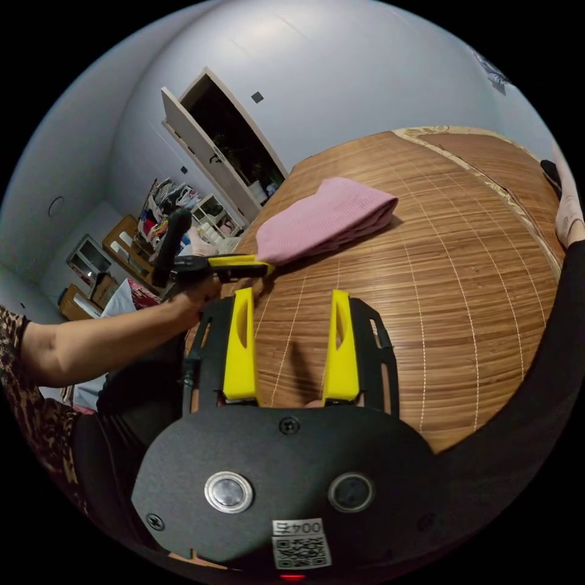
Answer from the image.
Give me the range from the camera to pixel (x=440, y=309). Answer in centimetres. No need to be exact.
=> It's 16 centimetres away.
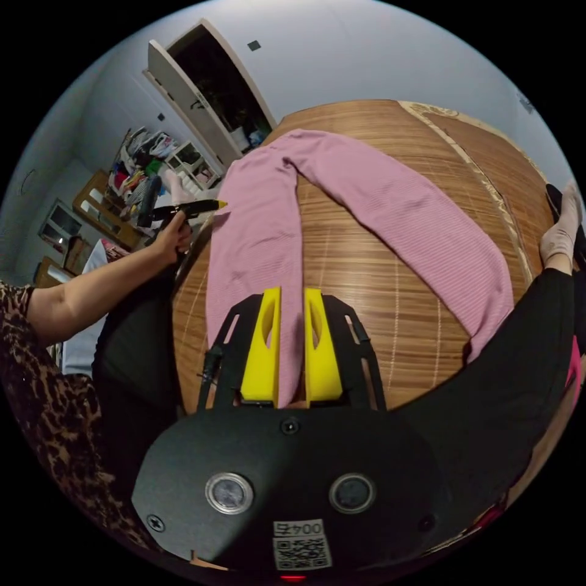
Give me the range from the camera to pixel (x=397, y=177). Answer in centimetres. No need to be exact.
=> It's 29 centimetres away.
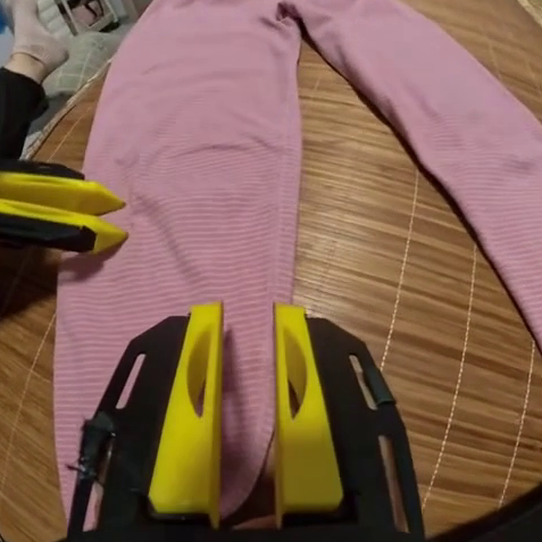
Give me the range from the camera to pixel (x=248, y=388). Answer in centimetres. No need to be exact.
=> It's 20 centimetres away.
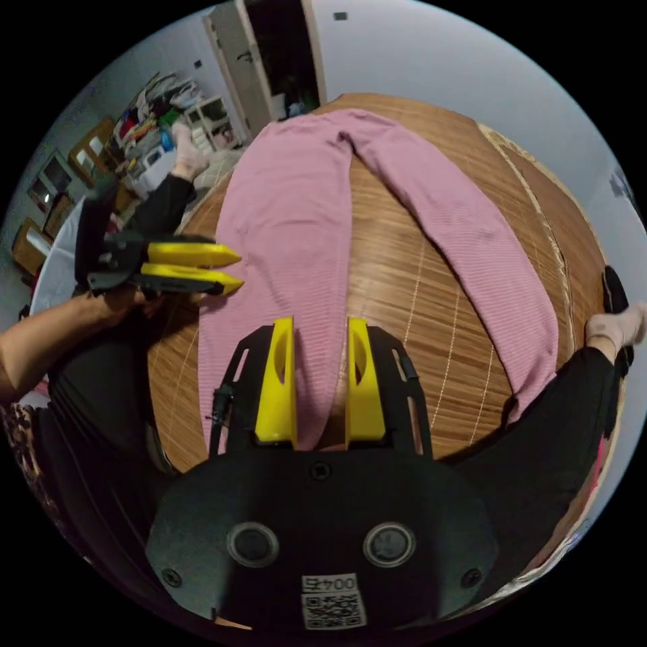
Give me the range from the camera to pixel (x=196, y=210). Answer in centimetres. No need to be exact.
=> It's 31 centimetres away.
